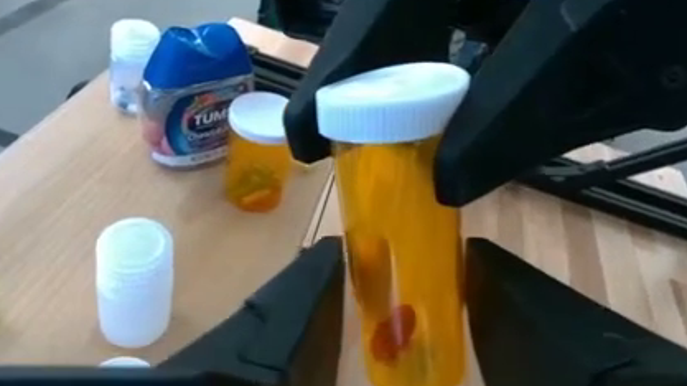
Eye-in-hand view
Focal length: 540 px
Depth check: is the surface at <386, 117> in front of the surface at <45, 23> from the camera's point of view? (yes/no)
Yes.
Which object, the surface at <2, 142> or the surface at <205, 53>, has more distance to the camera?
surface at <2, 142>
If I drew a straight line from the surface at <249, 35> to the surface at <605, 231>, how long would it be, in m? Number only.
0.58
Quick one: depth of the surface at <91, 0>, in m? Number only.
2.40
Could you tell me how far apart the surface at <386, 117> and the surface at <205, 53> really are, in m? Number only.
0.25
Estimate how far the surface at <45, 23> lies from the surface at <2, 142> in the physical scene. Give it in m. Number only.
0.76
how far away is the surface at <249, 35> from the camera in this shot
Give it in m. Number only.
0.82
